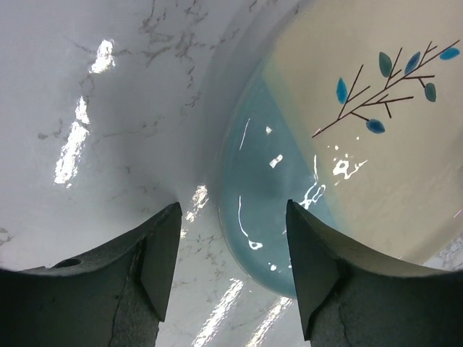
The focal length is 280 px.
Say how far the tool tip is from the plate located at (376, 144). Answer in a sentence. Distance is 9.5 cm.
